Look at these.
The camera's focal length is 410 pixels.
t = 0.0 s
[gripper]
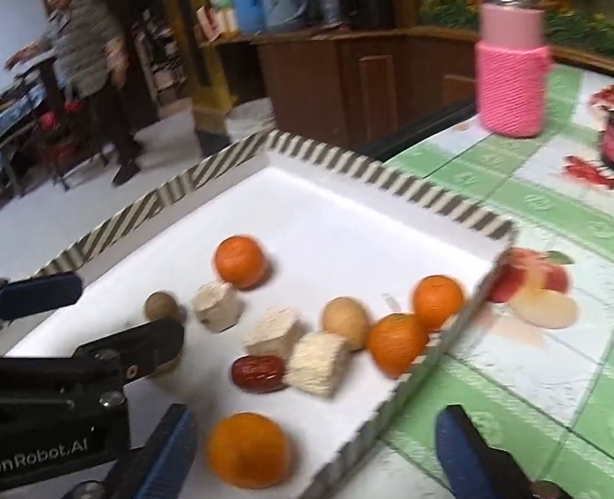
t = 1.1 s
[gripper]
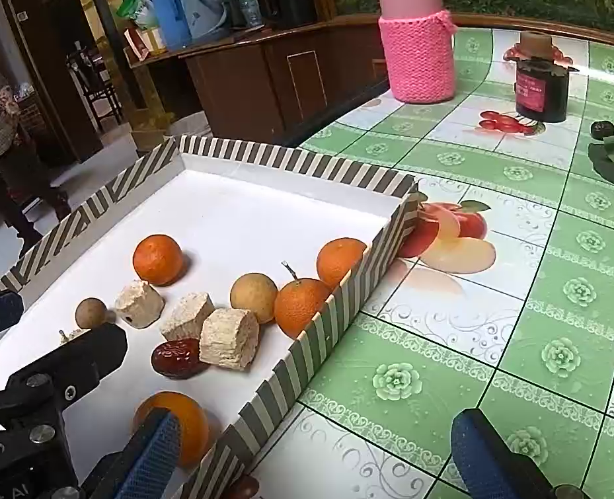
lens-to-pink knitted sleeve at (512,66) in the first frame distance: 13.6 in.
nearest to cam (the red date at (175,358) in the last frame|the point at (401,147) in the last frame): The red date at (175,358) in the last frame.
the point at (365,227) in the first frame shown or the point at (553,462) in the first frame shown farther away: The point at (365,227) in the first frame shown.
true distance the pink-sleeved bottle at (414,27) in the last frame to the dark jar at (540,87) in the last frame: 5.4 in.
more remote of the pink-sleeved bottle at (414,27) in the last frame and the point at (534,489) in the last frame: The pink-sleeved bottle at (414,27) in the last frame.
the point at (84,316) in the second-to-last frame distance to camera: 9.6 in.
